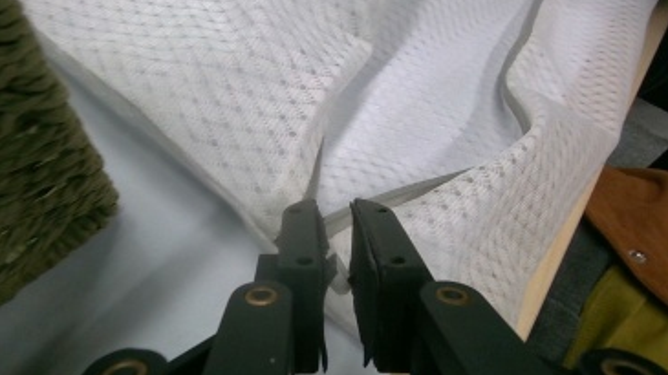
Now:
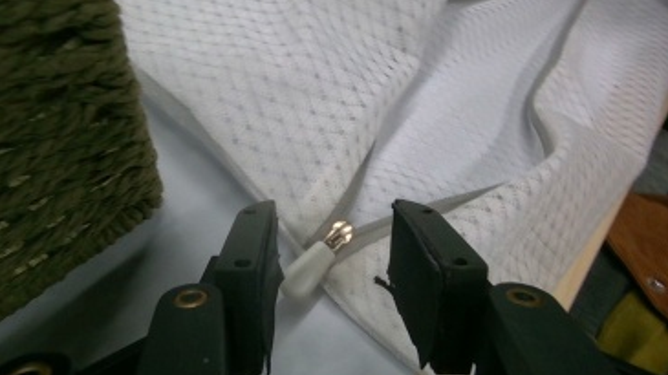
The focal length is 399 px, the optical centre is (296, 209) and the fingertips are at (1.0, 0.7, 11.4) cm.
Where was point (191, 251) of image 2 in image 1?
[152, 258]
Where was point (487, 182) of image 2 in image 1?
[460, 165]
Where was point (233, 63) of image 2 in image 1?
[184, 55]
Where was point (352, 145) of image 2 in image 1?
[314, 130]
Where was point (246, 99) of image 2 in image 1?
[200, 92]
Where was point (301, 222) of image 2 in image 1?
[269, 216]
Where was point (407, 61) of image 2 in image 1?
[360, 45]
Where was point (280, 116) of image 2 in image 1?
[238, 105]
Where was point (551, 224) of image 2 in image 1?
[529, 204]
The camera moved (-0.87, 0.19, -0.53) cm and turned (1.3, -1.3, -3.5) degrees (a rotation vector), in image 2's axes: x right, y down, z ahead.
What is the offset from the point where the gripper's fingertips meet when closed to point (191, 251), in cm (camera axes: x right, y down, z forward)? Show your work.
Match in image 1: (152, 258)
Lens distortion: small
Corrected for the turn = (152, 258) rotated by (-1.3, 1.3, 3.5) degrees = (159, 258)
Shift in x = 159 - 191 = -32 px
Pixels from centre = 159 - 296 = -137 px
Depth = (focal length × move right - pixels from centre × move ahead) / shift = (399 × (-0.87) - (-137) × (-0.53)) / (-32) = (-347.13 - 72.61) / (-32) = -419.74 / (-32) = 13.1 cm
Right of the camera = (x - centre x) × depth / focal length = (191 - 296) × 13.1 / 399 = -3.4 cm
Down from the camera = (y - centre y) × depth / focal length = (251 - 209) × 13.1 / 399 = 1.4 cm
From the fingertips = (right, down, depth) - fingertips = (-3.4, 1.4, 13.1) - (1.0, 0.7, 11.4) = (-4.4, 0.7, 1.7) cm
Between the fingers? maybe
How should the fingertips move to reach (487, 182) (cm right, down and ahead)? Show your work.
Match in image 1: (460, 165)
Lens distortion: small
Corrected for the turn = (460, 165) rotated by (-1.3, 1.3, 3.5) degrees = (472, 184)
Shift in x = 472 - 487 = -15 px
Pixels from centre = 472 - 296 = 176 px
Depth = (focal length × move right - pixels from centre × move ahead) / shift = (399 × (-0.87) - 176 × (-0.53)) / (-15) = (-347.13 - (-93.28)) / (-15) = -253.85 / (-15) = 16.9 cm
Right of the camera = (x - centre x) × depth / focal length = (487 - 296) × 16.9 / 399 = 8.1 cm
Down from the camera = (y - centre y) × depth / focal length = (182 - 209) × 16.9 / 399 = -1.1 cm
From the fingertips = (right, down, depth) - fingertips = (8.1, -1.1, 16.9) - (1.0, 0.7, 11.4) = (7.1, -1.8, 5.5) cm
Between the fingers? no
